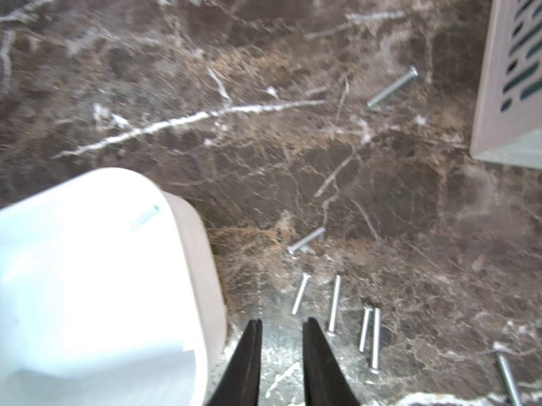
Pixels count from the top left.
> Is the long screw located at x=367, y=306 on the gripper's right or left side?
right
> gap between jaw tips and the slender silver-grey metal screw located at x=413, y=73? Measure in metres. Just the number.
0.198
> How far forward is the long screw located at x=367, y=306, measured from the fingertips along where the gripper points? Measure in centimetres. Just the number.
6.3
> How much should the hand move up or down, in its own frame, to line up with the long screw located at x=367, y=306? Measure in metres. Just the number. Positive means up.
-0.058
